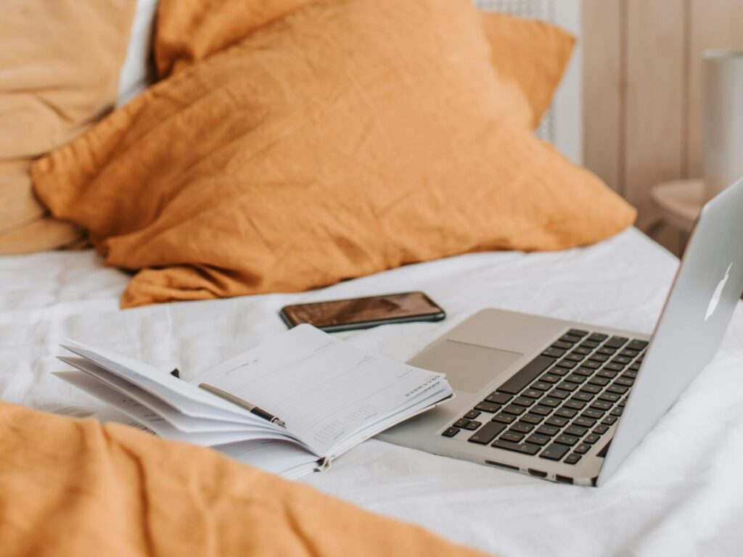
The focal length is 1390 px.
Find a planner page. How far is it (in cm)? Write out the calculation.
Pixel: (321, 384)
Endpoints: (198, 376), (448, 394)
Apparent size = sqrt((448 - 198)^2 + (394 - 376)^2) = 251 px
Physical size ≈ 19.3 cm
Depth = focal length * physical size / apparent size = 1390 * 19.3 / 251 = 106.9 cm
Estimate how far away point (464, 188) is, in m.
1.454
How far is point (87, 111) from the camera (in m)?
1.575
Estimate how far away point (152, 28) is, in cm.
162.6
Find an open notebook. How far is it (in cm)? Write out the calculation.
Pixel: (275, 384)
Endpoints: (58, 375), (447, 399)
Apparent size = sqrt((447 - 58)^2 + (399 - 375)^2) = 390 px
Physical size ≈ 28.8 cm
Depth = focal length * physical size / apparent size = 1390 * 28.8 / 390 = 102.6 cm
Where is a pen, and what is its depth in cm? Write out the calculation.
Pixel: (243, 404)
Endpoints: (199, 383), (285, 425)
Apparent size = sqrt((285 - 199)^2 + (425 - 383)^2) = 96 px
Physical size ≈ 7.1 cm
Depth = focal length * physical size / apparent size = 1390 * 7.1 / 96 = 102.8 cm
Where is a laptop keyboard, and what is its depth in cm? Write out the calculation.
Pixel: (559, 399)
Endpoints: (444, 436), (646, 347)
Apparent size = sqrt((646 - 444)^2 + (436 - 347)^2) = 221 px
Physical size ≈ 16.8 cm
Depth = focal length * physical size / apparent size = 1390 * 16.8 / 221 = 105.7 cm
